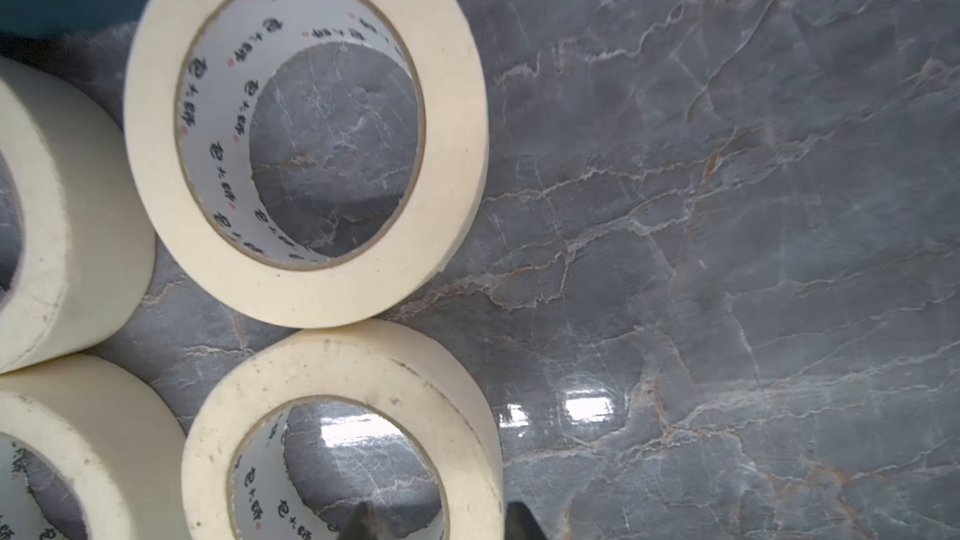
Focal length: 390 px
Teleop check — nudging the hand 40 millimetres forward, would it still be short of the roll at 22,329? yes
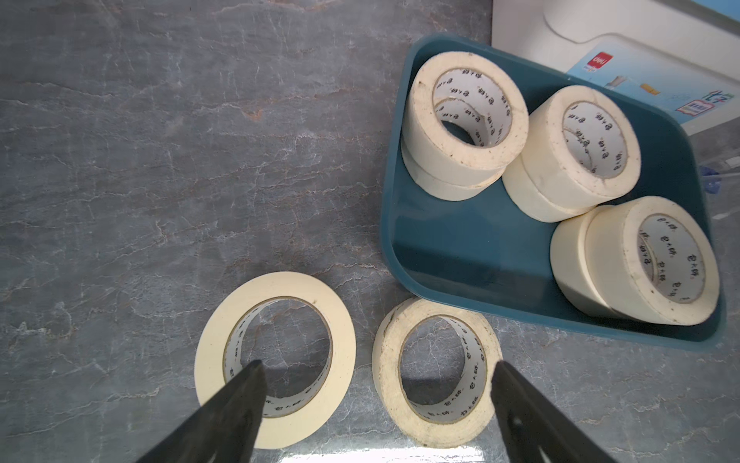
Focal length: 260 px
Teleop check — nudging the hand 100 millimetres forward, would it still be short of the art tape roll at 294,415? no
